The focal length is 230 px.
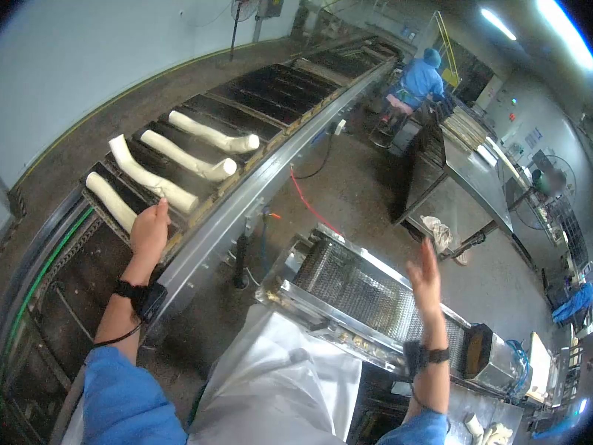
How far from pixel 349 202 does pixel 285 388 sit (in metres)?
1.54

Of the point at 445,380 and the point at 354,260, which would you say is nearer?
the point at 445,380

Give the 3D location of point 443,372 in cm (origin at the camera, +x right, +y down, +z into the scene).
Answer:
(27.3, 26.7, 28.1)

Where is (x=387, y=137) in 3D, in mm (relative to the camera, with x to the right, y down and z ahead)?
(1043, -981, 2347)

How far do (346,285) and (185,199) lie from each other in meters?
0.46

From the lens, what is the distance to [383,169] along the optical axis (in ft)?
6.61

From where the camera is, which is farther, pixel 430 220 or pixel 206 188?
pixel 430 220

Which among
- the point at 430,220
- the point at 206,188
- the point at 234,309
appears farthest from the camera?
the point at 430,220

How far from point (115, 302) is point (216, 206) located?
12.75 inches

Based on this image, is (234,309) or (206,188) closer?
(206,188)

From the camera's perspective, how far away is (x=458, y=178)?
1176 millimetres

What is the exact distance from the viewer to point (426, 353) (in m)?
0.31

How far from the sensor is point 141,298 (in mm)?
291

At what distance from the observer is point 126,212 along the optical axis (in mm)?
423

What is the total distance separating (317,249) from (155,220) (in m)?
0.41

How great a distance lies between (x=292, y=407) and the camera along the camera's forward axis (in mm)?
297

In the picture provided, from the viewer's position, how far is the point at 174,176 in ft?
1.78

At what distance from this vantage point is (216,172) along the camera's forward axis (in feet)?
1.73

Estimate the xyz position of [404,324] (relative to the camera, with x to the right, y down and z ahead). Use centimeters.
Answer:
(31.2, 28.5, 55.0)

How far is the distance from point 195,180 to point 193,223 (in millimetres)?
139

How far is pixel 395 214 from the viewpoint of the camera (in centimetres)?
170.3

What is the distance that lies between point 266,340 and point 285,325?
0.322 feet

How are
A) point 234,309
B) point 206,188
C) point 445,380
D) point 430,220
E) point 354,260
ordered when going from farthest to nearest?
point 430,220 → point 234,309 → point 354,260 → point 206,188 → point 445,380
